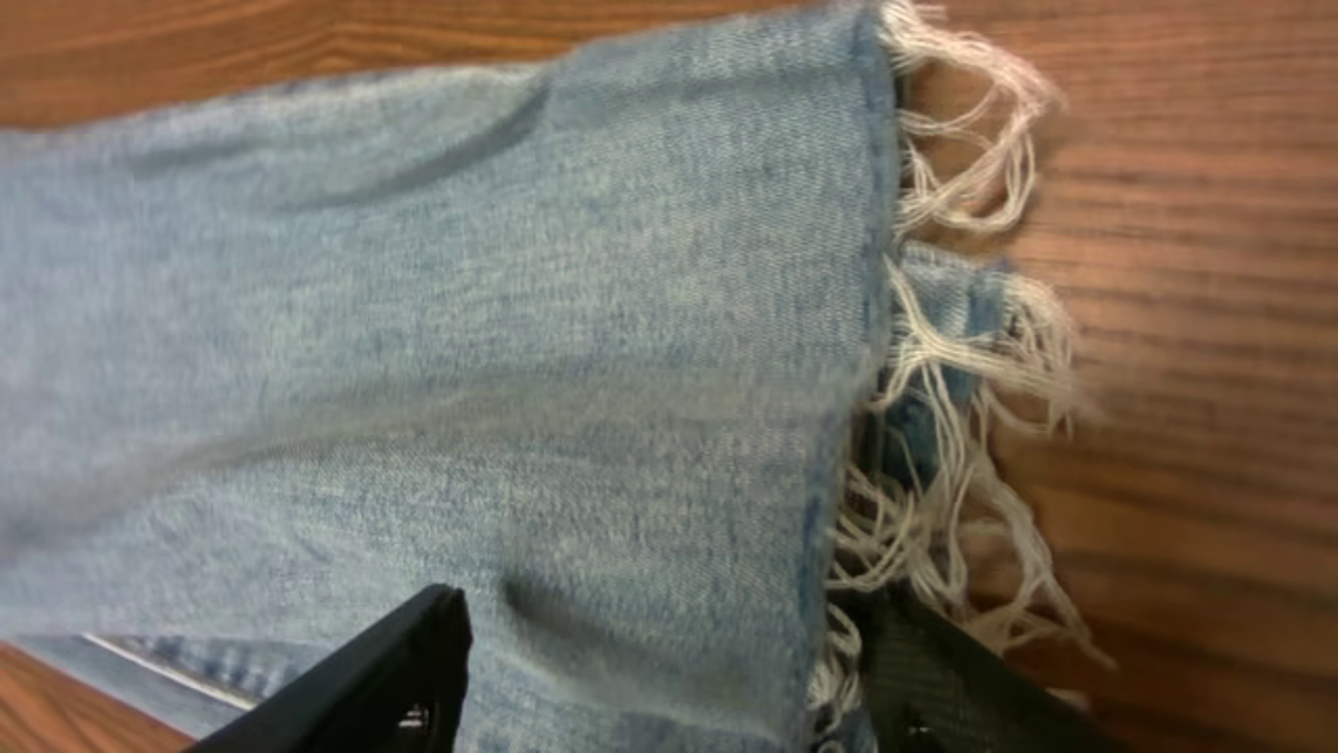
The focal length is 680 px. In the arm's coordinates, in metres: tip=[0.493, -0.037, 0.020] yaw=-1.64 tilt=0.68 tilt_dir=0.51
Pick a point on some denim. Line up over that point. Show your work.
Denim: pixel (448, 316)
Where the gripper would land: (687, 609)
Error right in the image ≈ -0.061 m
Error up in the image ≈ 0.053 m
Image right, in the arm's axes = (cos(yaw), sin(yaw)) = (cos(-1.64), sin(-1.64)) = (-0.069, -0.998)
Image up, in the arm's axes = (-sin(yaw), cos(yaw)) = (0.998, -0.069)
Move = error right × image right + error up × image up = -0.061 × (-0.069, -0.998) + 0.053 × (0.998, -0.069) = (0.057, 0.057) m
Target = tip + move = (0.493, -0.037) + (0.057, 0.057) = (0.550, 0.020) m
Length of the move = √(0.057² + 0.057²) = 0.081 m
Already lined up (within 0.02 m)? 0.081 ≥ 0.02, so no
